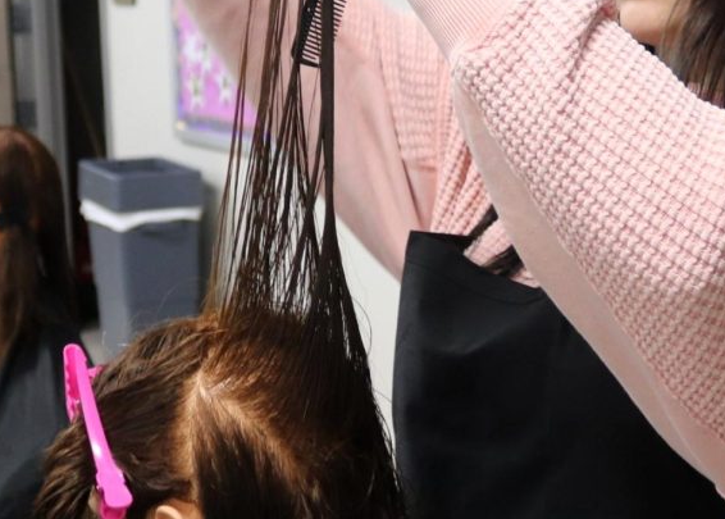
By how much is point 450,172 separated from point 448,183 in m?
0.01

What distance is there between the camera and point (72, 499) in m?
1.11

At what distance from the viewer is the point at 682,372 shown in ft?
2.47

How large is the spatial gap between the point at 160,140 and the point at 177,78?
305 mm

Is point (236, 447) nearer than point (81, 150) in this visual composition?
Yes

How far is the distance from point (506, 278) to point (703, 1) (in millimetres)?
238

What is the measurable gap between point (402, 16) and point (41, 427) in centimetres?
141

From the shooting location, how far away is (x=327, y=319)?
3.34ft

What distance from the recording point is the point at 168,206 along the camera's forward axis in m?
4.42

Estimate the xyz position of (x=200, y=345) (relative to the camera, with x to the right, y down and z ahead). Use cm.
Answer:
(-12, 6, 110)

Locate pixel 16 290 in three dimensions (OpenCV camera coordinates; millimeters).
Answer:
(-596, 52, 2584)

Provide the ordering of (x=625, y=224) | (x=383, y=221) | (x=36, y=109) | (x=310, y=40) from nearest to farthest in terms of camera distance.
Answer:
1. (x=625, y=224)
2. (x=310, y=40)
3. (x=383, y=221)
4. (x=36, y=109)

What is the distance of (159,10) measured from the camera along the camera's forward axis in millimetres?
4657

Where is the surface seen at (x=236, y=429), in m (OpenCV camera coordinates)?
(-0.09, 0.12, 1.06)

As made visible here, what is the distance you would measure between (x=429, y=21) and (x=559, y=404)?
33cm

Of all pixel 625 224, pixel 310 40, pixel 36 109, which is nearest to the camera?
pixel 625 224

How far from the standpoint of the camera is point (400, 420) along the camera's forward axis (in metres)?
1.10

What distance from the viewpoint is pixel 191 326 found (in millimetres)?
1128

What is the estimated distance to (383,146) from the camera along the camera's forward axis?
1.24 m

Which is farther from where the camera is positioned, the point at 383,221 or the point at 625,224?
the point at 383,221

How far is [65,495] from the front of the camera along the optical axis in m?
1.11

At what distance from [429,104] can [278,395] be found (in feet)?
0.97

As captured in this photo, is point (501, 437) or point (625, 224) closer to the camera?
point (625, 224)
